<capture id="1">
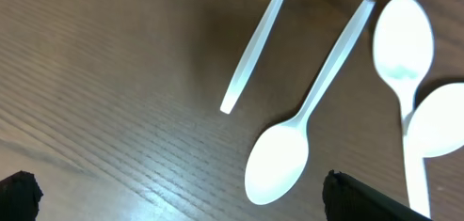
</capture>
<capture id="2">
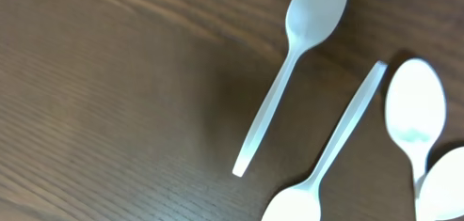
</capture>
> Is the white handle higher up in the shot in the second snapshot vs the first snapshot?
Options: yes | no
no
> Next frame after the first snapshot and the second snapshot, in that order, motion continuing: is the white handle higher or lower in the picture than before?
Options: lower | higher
lower
